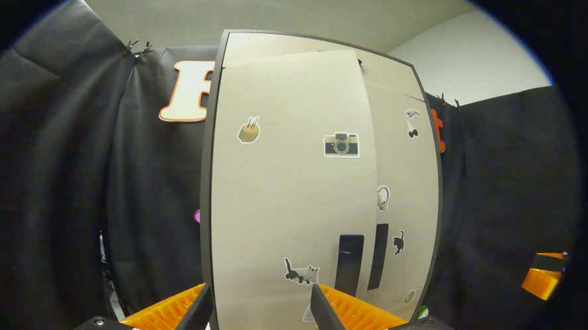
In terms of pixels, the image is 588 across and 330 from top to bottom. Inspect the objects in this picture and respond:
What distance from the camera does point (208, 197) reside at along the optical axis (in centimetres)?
30.7

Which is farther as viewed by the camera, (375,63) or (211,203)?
(375,63)

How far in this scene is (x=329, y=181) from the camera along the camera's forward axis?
0.291 metres

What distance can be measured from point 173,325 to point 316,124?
1.000ft

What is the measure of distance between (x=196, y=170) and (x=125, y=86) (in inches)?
19.95

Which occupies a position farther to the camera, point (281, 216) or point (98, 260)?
point (98, 260)

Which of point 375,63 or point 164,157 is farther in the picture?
point 164,157

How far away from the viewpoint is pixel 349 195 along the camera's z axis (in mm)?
283

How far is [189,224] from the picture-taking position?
2.007 feet

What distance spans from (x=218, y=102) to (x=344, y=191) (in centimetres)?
27.3

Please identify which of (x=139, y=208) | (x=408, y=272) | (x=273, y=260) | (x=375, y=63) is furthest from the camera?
(x=139, y=208)

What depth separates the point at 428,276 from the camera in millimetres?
358

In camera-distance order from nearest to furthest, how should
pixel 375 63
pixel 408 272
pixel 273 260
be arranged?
pixel 273 260 → pixel 408 272 → pixel 375 63

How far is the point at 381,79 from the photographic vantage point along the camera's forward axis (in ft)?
1.394

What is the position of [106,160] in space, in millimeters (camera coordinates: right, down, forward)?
(-596, -48, 489)

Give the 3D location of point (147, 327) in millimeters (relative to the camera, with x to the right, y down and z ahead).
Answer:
(-70, 88, 54)

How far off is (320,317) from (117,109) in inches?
33.46

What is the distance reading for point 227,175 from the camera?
1.018 feet

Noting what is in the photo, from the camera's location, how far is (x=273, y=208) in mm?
294

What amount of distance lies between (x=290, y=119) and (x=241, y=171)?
0.116 metres

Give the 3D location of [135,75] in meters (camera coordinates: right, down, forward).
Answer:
(-0.614, -0.457, 0.614)

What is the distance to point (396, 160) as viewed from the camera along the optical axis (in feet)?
1.231

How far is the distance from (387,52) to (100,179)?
246.6 centimetres
